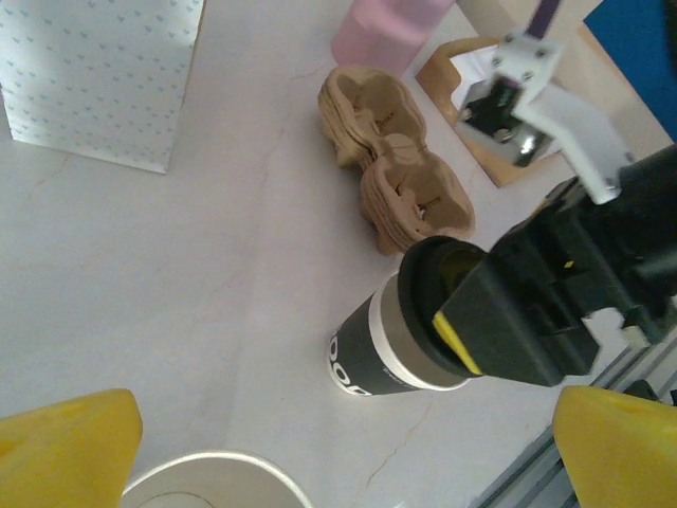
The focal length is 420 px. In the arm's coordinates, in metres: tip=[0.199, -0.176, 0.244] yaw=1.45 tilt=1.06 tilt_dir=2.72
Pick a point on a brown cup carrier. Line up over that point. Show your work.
Brown cup carrier: at (415, 200)
Spot straight below the gripper: (186, 467)
Offset right in the picture ≈ 0.188 m
Offset up in the picture ≈ 0.258 m
Picture right, in the arm's axes = (cos(yaw), sin(yaw)) = (cos(1.45), sin(1.45)) = (0.121, 0.993)
Picture up, in the arm's axes = (-sin(yaw), cos(yaw)) = (-0.993, 0.121)
Move = offset right * picture right + offset up * picture up = 0.188 * (0.121, 0.993) + 0.258 * (-0.993, 0.121) = (-0.233, 0.218) m
New position = tip + move = (0.199, -0.176) + (-0.233, 0.218) = (-0.034, 0.042) m
Length of the move = sqrt((-0.233)^2 + 0.218^2) = 0.319 m
Lined up before moving (within 0.02 m)? 0.319 >= 0.02, so no
